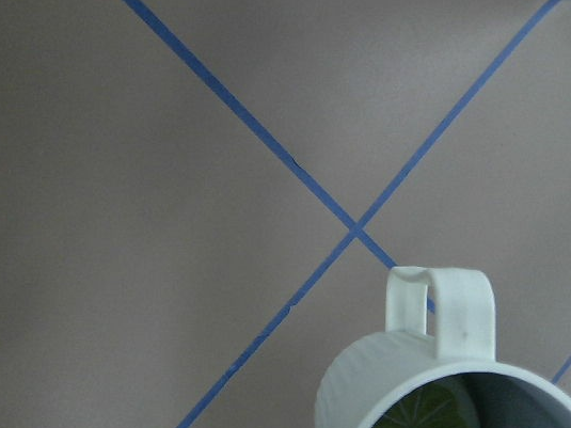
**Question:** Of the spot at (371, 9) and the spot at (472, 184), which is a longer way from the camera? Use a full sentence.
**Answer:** Between the spot at (371, 9) and the spot at (472, 184), the object deeper in the scene is the spot at (472, 184).

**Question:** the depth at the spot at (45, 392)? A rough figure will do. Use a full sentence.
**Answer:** The spot at (45, 392) lies at roughly 427 millimeters from the camera.

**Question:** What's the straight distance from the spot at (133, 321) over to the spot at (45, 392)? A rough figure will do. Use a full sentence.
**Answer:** The spot at (133, 321) and the spot at (45, 392) are 93 millimeters apart.

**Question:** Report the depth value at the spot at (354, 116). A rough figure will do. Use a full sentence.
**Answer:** From the viewpoint of this photo, the spot at (354, 116) is 482 millimeters away.

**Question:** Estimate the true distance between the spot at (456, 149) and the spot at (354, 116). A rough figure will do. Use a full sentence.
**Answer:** Taking depth into account, the spot at (456, 149) and the spot at (354, 116) are 129 millimeters apart.

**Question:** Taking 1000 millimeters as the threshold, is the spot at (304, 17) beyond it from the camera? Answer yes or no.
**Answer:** No

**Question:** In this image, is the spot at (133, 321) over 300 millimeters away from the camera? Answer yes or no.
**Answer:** Yes

